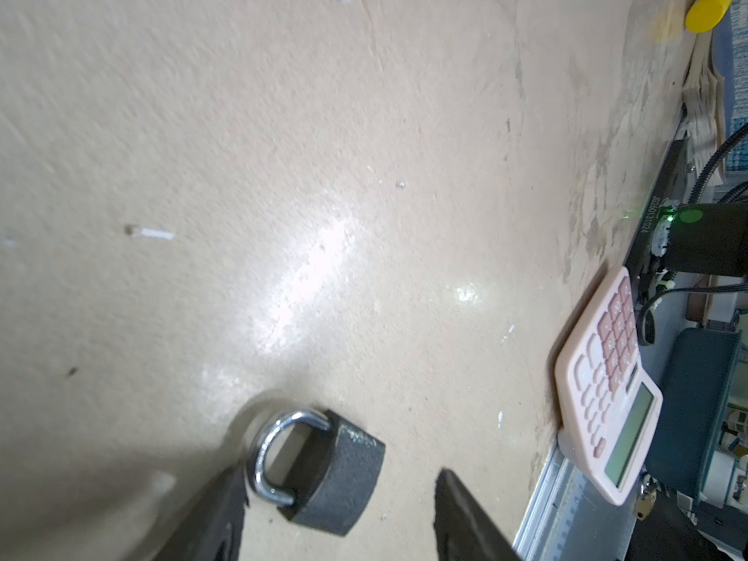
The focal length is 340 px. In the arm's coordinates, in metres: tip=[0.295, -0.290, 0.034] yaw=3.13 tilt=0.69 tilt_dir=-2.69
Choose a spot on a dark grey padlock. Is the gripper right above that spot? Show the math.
Dark grey padlock: pixel (336, 477)
Spot straight below the gripper: (308, 460)
Gap right in the picture: about 0.008 m
Gap up in the picture: about -0.008 m
Picture right, in the arm's axes = (cos(yaw), sin(yaw)) = (cos(3.13), sin(3.13)) = (-1.000, 0.012)
Picture up, in the arm's axes = (-sin(yaw), cos(yaw)) = (-0.012, -1.000)
Move = gap right * picture right + gap up * picture up = 0.008 * (-1.000, 0.012) + (-0.008) * (-0.012, -1.000) = (-0.008, 0.008) m
Target = tip + move = (0.295, -0.290) + (-0.008, 0.008) = (0.287, -0.282) m
Distance to move = sqrt((-0.008)^2 + 0.008^2) = 0.011 m
Lined up (within 0.02 m)? 0.011 < 0.02, so yes
